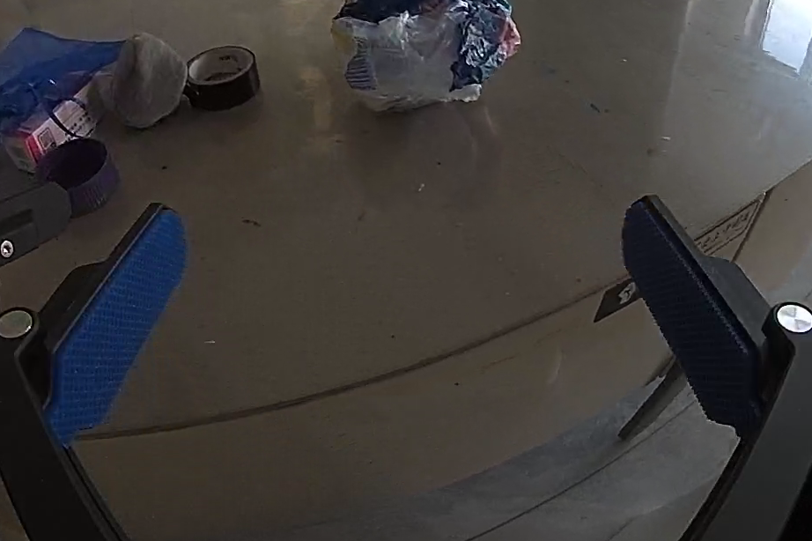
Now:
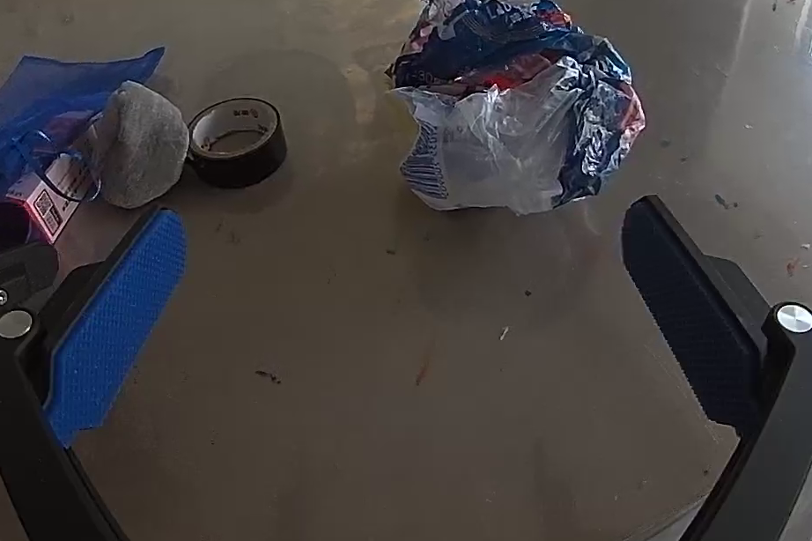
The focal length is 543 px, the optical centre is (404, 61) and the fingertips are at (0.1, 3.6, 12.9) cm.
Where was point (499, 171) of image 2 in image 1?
[410, 66]
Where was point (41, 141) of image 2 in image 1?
[51, 88]
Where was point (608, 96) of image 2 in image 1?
[486, 17]
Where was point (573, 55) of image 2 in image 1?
out of view
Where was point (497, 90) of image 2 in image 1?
[408, 14]
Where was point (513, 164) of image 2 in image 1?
[420, 60]
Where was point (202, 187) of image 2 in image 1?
[195, 111]
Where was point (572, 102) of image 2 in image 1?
[459, 20]
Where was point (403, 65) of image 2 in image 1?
[345, 11]
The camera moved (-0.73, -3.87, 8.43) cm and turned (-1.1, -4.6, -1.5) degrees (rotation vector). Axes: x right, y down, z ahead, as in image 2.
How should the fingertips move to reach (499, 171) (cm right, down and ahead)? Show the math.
Same point in image 1: (410, 66)
Lens distortion: small
Without the rotation = (410, 66) rotated by (1.1, 4.6, 1.5) degrees = (454, 56)
Parallax in y = 56 - 171 = -115 px
Pixels from centre = 56 - 61 = -5 px
Depth = (focal length × move down - pixels from centre × move ahead) / parallax = (543 × (-3.87) - (-5) × 8.43) / (-115) = (-2101.41 - (-42.15)) / (-115) = -2059.26 / (-115) = 17.9 cm
Right of the camera = (x - centre x) × depth / focal length = (499 - 404) × 17.9 / 543 = 3.1 cm
Down from the camera = (y - centre y) × depth / focal length = (171 - 61) × 17.9 / 543 = 3.6 cm
Offset = (right, down, depth) - fingertips = (3.1, 3.6, 17.9) - (0.1, 3.6, 12.9) = (3.0, 0.0, 5.0) cm
Between the fingers? no
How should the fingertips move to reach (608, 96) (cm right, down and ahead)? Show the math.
Same point in image 1: (486, 17)
Lens distortion: small
Without the rotation = (486, 17) rotated by (1.1, 4.6, 1.5) degrees = (533, 8)
Parallax in y = 8 - 96 = -88 px
Pixels from centre = 8 - 61 = -53 px
Depth = (focal length × move down - pixels from centre × move ahead) / parallax = (543 × (-3.87) - (-53) × 8.43) / (-88) = (-2101.41 - (-446.79)) / (-88) = -1654.62 / (-88) = 18.8 cm
Right of the camera ≈ 7.4 cm
Down from the camera ≈ 1.3 cm
Offset = (right, down, depth) - fingertips = (7.4, 1.3, 18.8) - (0.1, 3.6, 12.9) = (7.3, -2.3, 5.9) cm
Between the fingers? no
